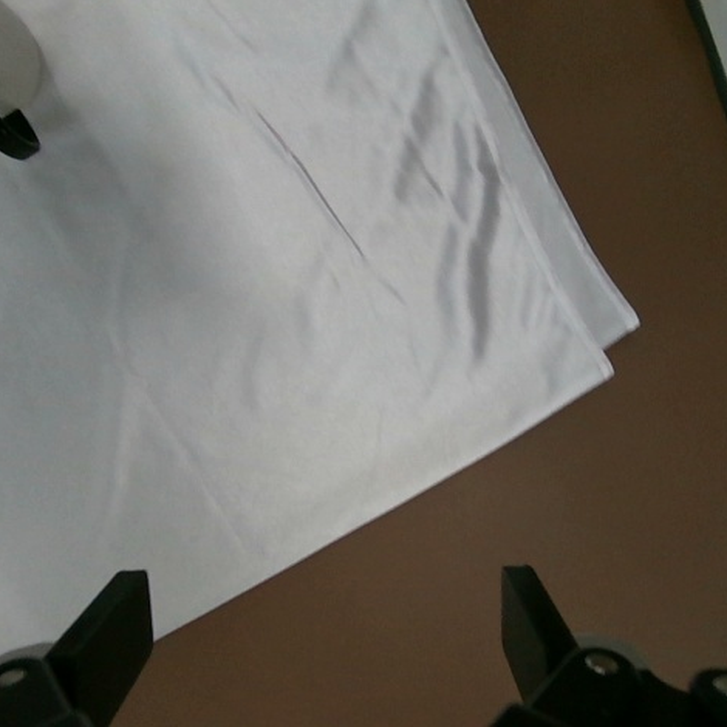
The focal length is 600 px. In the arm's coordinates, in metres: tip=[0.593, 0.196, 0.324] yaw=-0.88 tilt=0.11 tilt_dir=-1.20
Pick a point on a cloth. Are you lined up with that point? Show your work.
Cloth: at (286, 274)
Spot straight below the gripper: (308, 372)
Gap right in the image ≈ -0.014 m
Gap up in the image ≈ 0.079 m
Image right, in the arm's axes = (cos(yaw), sin(yaw)) = (cos(-0.88), sin(-0.88)) = (0.637, -0.771)
Image up, in the arm's axes = (-sin(yaw), cos(yaw)) = (0.771, 0.637)
Move = gap right × image right + gap up × image up = -0.014 × (0.637, -0.771) + 0.079 × (0.771, 0.637) = (0.052, 0.061) m
New position = tip + move = (0.593, 0.196) + (0.052, 0.061) = (0.645, 0.257) m
Distance to move = √(0.052² + 0.061²) = 0.080 m
Lined up (within 0.02 m)? 0.080 ≥ 0.02, so no
